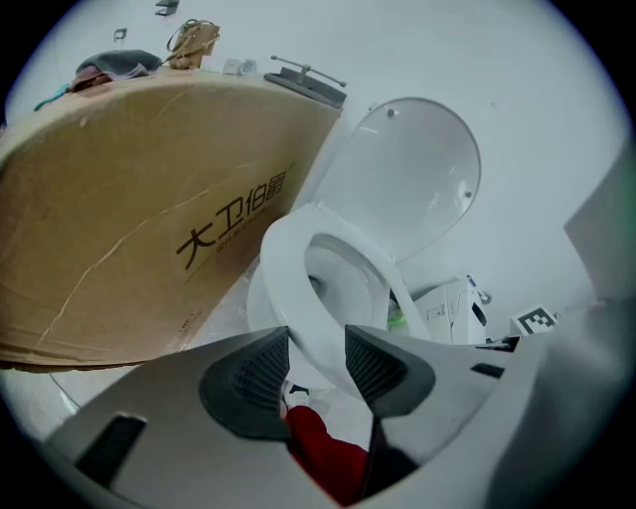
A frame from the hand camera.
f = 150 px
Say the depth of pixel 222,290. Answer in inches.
19
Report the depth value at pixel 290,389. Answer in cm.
45
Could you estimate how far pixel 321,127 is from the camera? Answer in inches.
15
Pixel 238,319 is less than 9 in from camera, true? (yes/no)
No.
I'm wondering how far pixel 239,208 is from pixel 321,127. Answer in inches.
14
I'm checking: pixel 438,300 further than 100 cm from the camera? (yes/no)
No.
